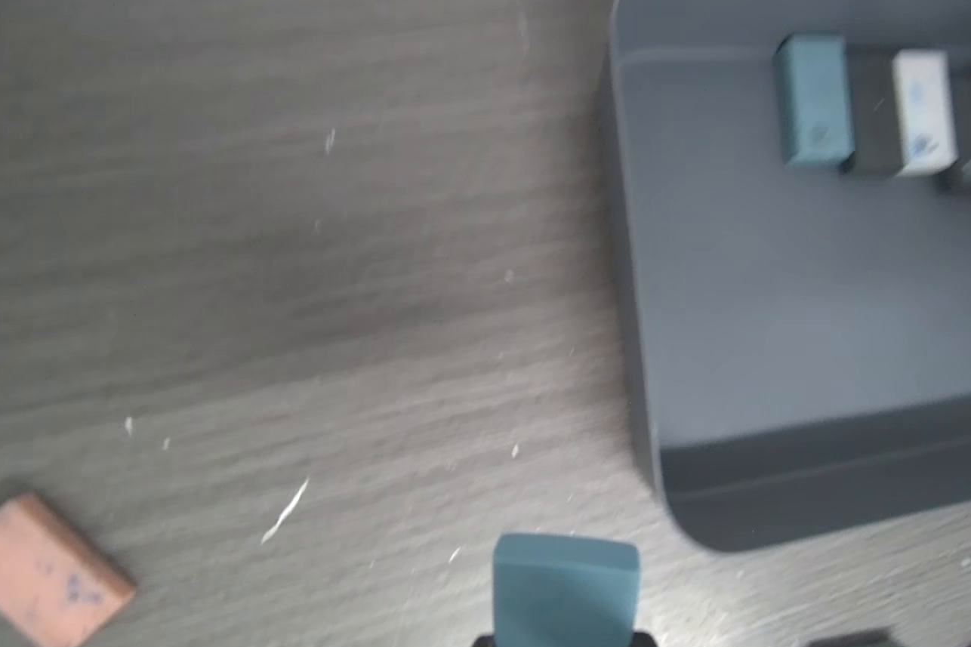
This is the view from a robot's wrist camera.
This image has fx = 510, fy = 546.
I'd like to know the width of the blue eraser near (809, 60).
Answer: 29 mm
